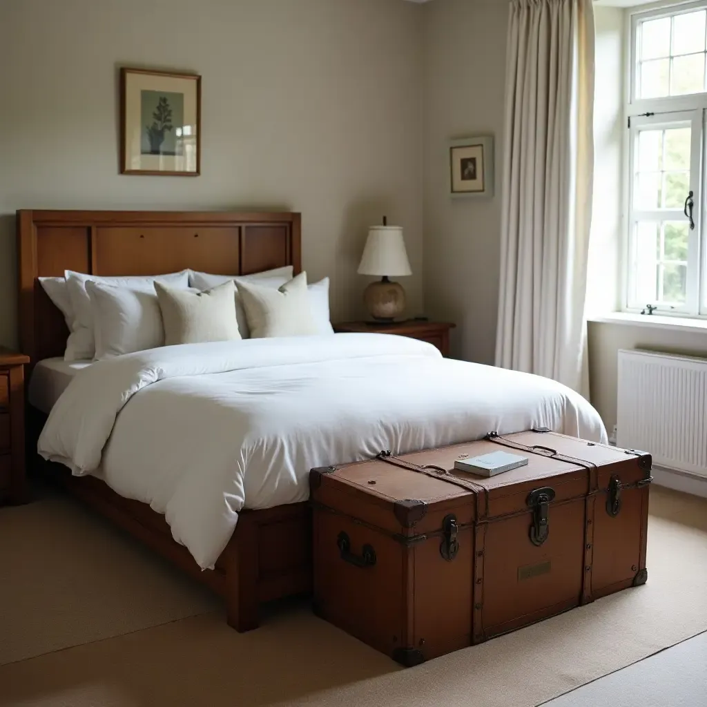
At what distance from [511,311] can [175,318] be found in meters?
1.92

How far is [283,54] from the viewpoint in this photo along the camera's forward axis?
526 cm

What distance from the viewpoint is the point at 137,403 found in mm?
3516

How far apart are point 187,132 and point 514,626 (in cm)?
320

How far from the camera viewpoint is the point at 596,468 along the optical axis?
3.09m

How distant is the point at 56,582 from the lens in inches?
131

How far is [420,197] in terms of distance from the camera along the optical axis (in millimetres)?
5949

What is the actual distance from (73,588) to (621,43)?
3.82 m

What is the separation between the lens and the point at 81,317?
4391 millimetres

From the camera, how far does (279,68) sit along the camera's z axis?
526 cm

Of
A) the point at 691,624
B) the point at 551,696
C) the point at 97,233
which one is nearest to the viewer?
the point at 551,696

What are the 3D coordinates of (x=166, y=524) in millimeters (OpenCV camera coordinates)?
(-674, 614, 3309)

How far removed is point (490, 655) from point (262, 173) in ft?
10.9

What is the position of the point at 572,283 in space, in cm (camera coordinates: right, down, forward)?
(115, -37, 482)

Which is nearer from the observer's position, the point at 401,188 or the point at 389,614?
the point at 389,614

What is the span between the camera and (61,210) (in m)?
4.51

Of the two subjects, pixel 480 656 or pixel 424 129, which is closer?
pixel 480 656

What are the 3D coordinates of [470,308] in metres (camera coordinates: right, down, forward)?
(0.72, -0.28, 5.70)

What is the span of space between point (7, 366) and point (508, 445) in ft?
7.29

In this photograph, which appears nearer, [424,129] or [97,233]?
[97,233]

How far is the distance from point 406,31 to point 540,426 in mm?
3168

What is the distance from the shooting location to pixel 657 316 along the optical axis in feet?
15.8

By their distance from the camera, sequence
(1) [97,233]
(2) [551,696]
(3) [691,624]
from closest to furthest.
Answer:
(2) [551,696] < (3) [691,624] < (1) [97,233]
